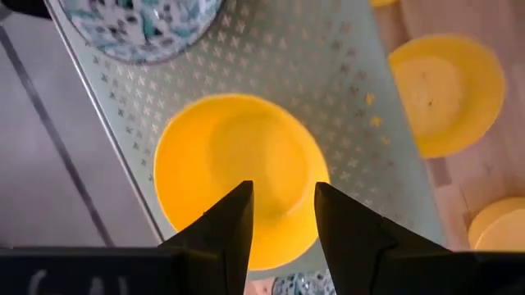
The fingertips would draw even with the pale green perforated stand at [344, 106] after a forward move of 0.08 m.
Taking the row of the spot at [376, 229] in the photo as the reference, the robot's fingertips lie above it.
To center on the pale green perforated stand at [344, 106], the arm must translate right.
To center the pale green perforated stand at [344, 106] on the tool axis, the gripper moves 0.04 m right and 0.02 m up.
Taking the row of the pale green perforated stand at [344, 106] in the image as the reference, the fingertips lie below it.
